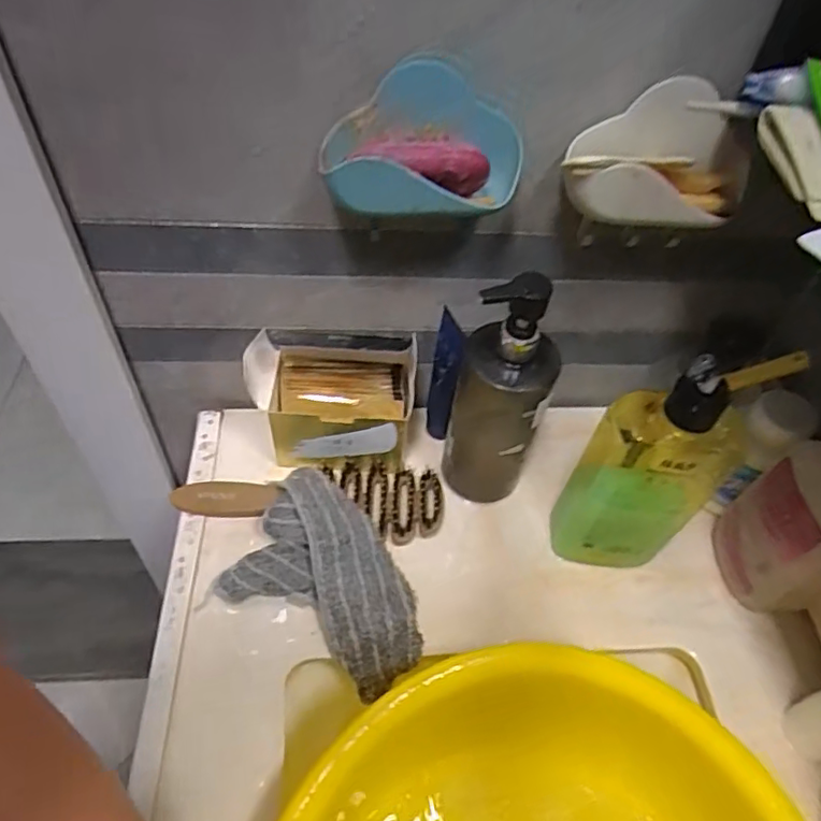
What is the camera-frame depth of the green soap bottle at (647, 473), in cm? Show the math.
Opposite edges: (715, 361), (564, 559)
Physical size parallel to the image plane ≈ 17.0 cm
Size in pixels = √((715 - 564)² + (559 - 361)²) = 249 px
Focal length ≈ 630 px
Depth = focal length · physical size / size in pixels = 630 · 17.0 / 249 = 43.0 cm
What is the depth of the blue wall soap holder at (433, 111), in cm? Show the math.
Opposite edges: (319, 147), (523, 146)
Physical size parallel to the image plane ≈ 12.0 cm
Size in pixels = √((523 - 319)² + (147 - 146)²) = 204 px
Depth = focal length · physical size / size in pixels = 630 · 12.0 / 204 = 37.1 cm
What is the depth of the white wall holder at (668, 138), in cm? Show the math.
Opposite edges: (561, 164), (749, 163)
Physical size parallel to the image plane ≈ 11.4 cm
Size in pixels = √((749 - 561)² + (164 - 163)²) = 188 px
Depth = focal length · physical size / size in pixels = 630 · 11.4 / 188 = 38.2 cm
